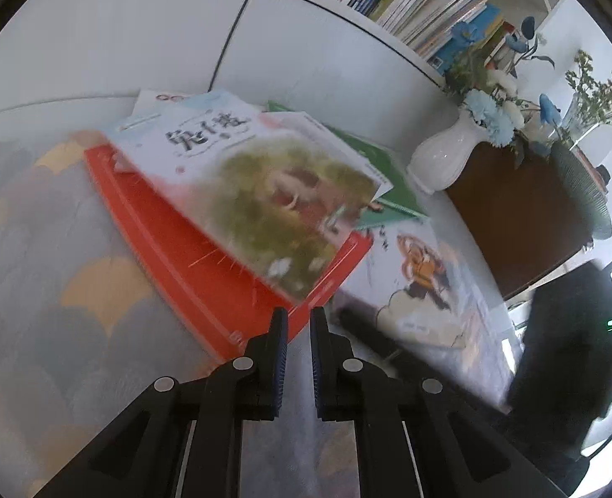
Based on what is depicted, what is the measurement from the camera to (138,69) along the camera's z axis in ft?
0.637

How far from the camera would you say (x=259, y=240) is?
158 millimetres

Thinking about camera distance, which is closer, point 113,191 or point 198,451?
point 198,451

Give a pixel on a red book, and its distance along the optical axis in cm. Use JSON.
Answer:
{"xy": [185, 254], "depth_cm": 14.7}

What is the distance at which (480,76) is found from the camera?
268 mm

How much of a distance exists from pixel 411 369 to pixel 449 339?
0.252 feet

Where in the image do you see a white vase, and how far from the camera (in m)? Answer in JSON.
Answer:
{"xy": [444, 162], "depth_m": 0.374}

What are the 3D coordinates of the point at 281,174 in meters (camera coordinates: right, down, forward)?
(-0.019, -0.058, 0.195)

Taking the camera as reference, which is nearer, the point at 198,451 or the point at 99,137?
the point at 198,451

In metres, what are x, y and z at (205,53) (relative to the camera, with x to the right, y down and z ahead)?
(-0.114, -0.225, 0.216)

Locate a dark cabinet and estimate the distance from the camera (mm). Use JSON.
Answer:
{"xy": [519, 221], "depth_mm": 370}

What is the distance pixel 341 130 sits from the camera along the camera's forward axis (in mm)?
392

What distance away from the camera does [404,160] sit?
456 millimetres

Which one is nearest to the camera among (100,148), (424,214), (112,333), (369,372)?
(369,372)

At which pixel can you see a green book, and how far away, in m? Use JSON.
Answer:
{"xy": [400, 194], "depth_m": 0.315}

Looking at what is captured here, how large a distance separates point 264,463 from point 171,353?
0.080 meters

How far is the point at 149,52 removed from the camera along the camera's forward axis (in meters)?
0.182

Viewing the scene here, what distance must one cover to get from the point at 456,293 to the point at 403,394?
26.3 cm

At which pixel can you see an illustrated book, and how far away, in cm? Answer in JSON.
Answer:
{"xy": [268, 204], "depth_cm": 17.4}

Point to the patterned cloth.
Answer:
(51, 262)

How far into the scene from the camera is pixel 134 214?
0.143 meters

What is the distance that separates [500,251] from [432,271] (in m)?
0.283

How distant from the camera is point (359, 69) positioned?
11.59 inches
